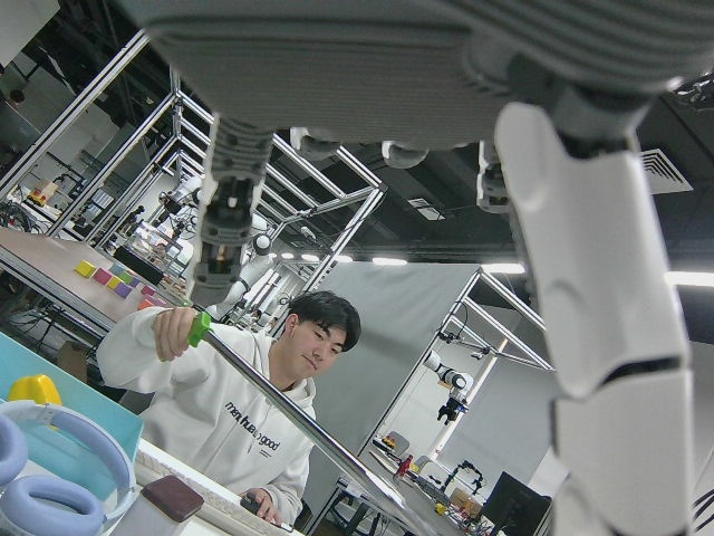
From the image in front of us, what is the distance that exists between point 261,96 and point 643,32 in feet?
0.207

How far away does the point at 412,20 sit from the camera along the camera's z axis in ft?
0.251

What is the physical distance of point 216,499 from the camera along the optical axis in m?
1.012

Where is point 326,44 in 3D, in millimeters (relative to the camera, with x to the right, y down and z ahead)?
(-5, -35, 81)

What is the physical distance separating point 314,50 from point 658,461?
84mm

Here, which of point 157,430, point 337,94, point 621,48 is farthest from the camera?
point 157,430

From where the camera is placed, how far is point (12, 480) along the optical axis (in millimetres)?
483

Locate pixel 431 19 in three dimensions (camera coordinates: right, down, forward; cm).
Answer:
(1.1, -3.7, 7.6)

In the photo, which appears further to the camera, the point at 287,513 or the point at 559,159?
the point at 287,513

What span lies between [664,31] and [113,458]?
28.08 inches

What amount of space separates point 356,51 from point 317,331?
1.315m

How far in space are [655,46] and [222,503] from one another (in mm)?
1114

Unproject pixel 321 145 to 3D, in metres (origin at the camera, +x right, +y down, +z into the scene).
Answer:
(-0.014, -0.044, 0.190)

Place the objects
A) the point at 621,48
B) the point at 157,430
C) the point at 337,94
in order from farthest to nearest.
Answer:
the point at 157,430
the point at 337,94
the point at 621,48

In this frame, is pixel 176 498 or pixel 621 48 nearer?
pixel 621 48

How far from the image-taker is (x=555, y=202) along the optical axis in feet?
0.265

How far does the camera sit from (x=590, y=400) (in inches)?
3.26

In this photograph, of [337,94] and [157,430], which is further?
[157,430]

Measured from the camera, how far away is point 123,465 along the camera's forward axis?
629mm

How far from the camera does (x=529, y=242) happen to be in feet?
0.285

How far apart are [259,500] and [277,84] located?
122.5cm

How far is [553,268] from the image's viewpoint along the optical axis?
84mm

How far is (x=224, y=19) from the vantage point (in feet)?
0.257
